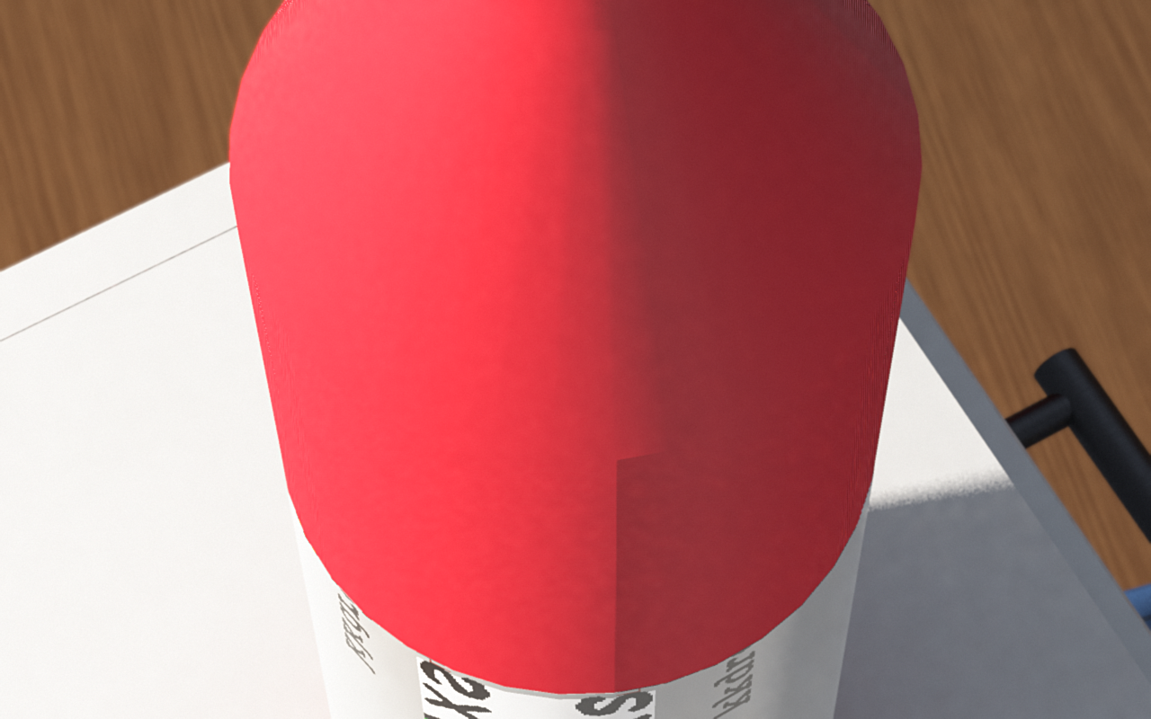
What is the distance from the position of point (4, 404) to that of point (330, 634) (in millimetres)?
177

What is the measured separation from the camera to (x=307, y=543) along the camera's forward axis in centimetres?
50.0

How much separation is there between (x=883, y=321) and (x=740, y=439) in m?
0.03

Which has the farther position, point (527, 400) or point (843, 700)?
point (843, 700)

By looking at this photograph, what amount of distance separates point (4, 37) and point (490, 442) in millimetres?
1822

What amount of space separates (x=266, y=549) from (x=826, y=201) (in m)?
0.27

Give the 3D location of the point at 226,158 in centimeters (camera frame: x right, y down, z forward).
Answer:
(-21.7, -12.5, 215.3)

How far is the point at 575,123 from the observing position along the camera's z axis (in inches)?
15.42

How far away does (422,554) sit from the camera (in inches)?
18.00

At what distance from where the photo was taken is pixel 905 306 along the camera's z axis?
0.71m

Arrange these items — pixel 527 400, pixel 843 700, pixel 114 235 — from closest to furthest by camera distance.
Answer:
1. pixel 527 400
2. pixel 843 700
3. pixel 114 235

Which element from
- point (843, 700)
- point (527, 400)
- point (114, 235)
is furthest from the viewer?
point (114, 235)

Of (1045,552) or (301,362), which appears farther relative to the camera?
(1045,552)

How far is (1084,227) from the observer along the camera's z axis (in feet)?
6.98

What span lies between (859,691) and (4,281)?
19.0 cm

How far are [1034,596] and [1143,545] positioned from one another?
1392 mm

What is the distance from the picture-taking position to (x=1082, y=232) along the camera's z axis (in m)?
2.12

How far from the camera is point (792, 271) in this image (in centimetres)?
41.5

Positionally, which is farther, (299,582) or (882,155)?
(299,582)

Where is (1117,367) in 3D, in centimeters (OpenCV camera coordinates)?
(32.6, 0.5, 208.4)

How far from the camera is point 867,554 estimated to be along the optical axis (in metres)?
0.67

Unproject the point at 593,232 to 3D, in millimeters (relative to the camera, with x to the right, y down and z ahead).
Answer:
(2, -15, 400)

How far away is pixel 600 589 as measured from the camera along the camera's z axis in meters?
0.46
